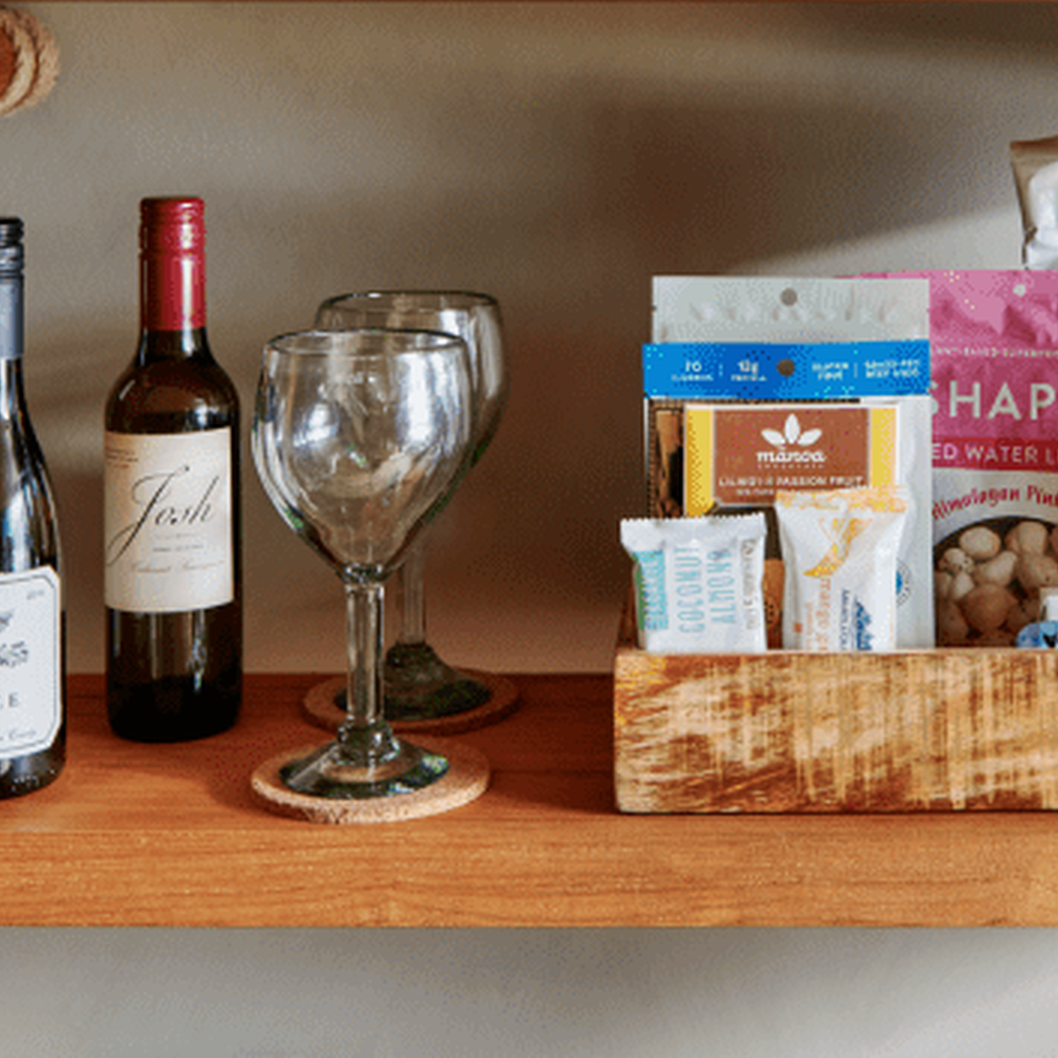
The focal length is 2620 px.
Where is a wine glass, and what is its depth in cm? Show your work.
Position in the image: (361, 511)
Endpoints: (361, 331), (361, 798)
Apparent size = 798 - 331 = 467 px
Physical size ~ 19.2 cm
Depth = focal length * physical size / apparent size = 2620 * 19.2 / 467 = 107.7 cm
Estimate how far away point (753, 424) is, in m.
1.10
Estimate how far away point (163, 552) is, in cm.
116.2
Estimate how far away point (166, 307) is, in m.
1.16
